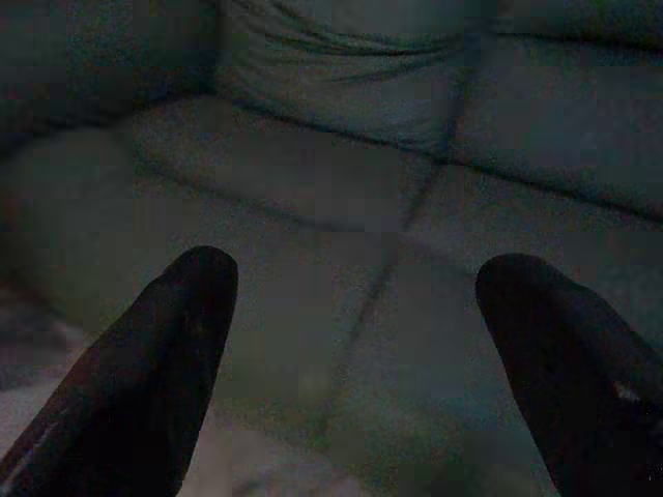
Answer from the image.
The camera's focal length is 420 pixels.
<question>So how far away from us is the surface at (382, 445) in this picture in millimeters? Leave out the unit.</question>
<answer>419</answer>
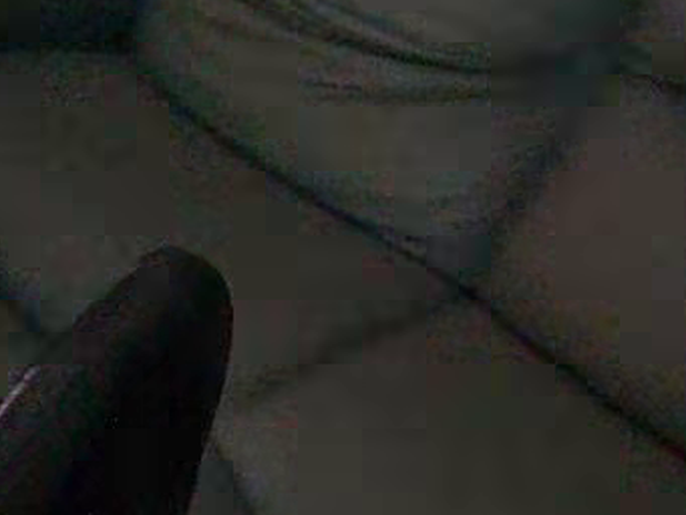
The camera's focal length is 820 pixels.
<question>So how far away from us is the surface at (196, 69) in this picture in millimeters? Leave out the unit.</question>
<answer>822</answer>
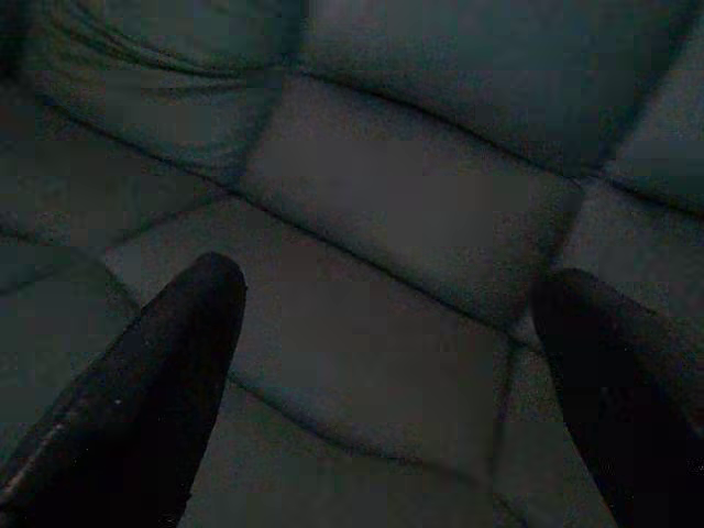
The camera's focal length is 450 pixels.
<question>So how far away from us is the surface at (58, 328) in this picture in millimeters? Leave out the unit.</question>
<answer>475</answer>
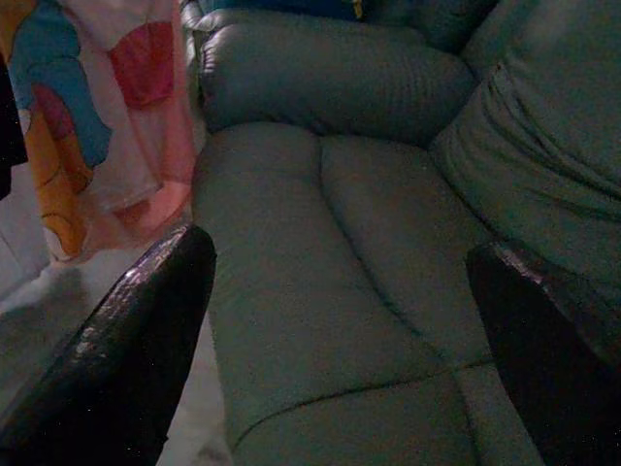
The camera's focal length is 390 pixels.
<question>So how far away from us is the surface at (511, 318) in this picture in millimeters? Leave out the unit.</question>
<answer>83</answer>
